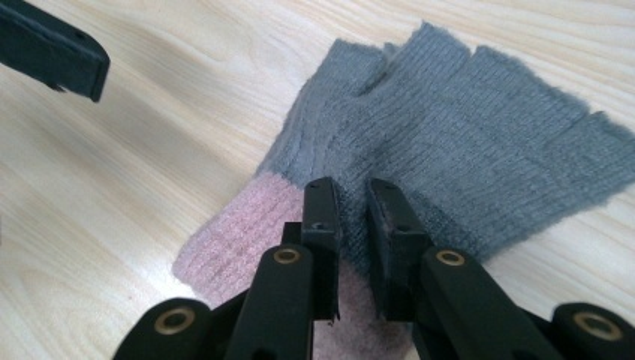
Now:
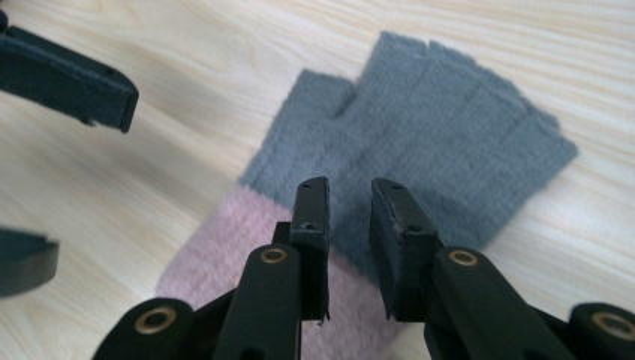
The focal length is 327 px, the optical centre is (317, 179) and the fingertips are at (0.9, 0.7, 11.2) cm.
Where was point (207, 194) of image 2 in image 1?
[202, 177]
